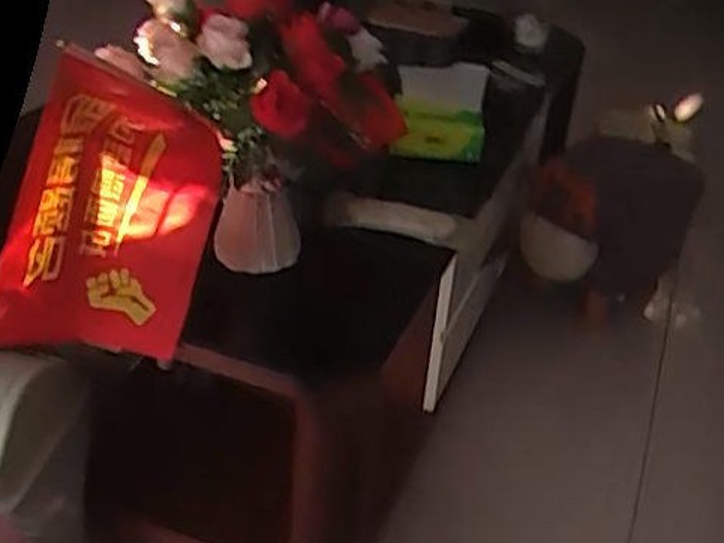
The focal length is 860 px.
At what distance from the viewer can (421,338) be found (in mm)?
1121

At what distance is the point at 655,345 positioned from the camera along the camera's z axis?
1476mm

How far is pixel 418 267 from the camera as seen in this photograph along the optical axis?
105.2 cm

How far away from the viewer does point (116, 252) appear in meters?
0.845

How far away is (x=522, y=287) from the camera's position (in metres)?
1.478

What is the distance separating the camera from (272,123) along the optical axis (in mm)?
808

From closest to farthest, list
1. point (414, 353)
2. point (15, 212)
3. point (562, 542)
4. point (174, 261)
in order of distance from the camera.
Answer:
point (15, 212) → point (174, 261) → point (414, 353) → point (562, 542)

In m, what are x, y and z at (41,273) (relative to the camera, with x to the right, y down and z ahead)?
(-0.297, 0.002, 0.806)

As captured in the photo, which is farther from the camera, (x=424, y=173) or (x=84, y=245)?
(x=424, y=173)

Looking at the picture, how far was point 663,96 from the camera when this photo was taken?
7.988 feet

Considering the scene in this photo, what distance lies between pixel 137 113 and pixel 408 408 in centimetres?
56.0

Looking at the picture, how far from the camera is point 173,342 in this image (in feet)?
2.932

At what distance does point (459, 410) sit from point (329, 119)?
727 millimetres

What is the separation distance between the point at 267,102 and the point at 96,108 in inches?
6.02

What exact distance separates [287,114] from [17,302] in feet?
0.981

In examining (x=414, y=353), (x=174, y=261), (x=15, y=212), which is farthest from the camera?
(x=414, y=353)

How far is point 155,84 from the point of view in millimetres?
828

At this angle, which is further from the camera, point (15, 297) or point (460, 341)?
point (460, 341)

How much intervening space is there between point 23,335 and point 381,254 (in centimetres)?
42.4

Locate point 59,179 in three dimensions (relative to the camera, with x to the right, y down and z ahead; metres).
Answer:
(-0.273, -0.083, 0.786)

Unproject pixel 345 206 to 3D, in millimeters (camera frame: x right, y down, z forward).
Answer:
(-20, -78, 1030)

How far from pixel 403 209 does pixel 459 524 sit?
655 millimetres

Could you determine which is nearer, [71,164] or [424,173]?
[71,164]
